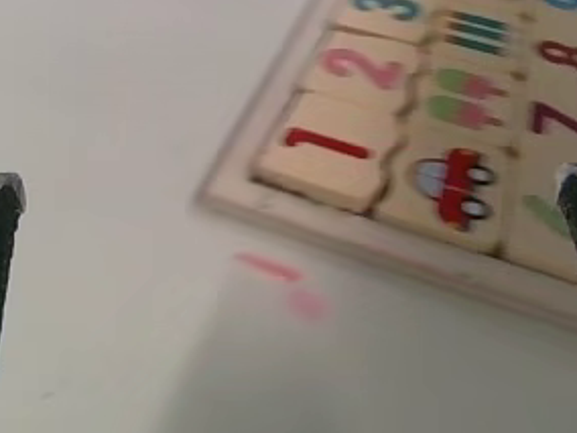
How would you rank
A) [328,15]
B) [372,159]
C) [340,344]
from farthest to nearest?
[328,15] > [372,159] > [340,344]

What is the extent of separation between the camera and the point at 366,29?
239mm

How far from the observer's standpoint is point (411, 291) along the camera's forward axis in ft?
0.569

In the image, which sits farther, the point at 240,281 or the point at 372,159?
the point at 372,159

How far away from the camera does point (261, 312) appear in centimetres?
16.4

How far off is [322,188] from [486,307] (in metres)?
0.043

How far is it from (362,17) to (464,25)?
3.2cm

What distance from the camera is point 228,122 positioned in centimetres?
20.4

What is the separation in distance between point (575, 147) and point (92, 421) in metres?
0.137

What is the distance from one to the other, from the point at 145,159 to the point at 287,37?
2.79 inches

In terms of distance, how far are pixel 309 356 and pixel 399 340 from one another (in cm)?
1.9

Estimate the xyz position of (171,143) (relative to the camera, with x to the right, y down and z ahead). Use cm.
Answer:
(-2.9, -1.8, 19.5)

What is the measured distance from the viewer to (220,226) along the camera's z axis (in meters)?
0.178

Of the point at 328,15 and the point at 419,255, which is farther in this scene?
the point at 328,15

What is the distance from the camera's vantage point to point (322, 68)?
0.727 ft

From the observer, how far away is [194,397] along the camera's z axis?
0.148m

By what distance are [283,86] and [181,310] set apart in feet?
0.257

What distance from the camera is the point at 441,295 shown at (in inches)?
6.84

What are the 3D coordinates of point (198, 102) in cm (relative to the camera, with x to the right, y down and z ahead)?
(-2.4, -3.0, 20.8)

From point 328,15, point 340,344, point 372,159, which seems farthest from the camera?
point 328,15

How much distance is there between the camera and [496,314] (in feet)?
0.564

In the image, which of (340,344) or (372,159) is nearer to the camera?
(340,344)

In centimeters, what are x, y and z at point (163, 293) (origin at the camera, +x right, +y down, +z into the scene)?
(-2.5, 1.5, 16.3)
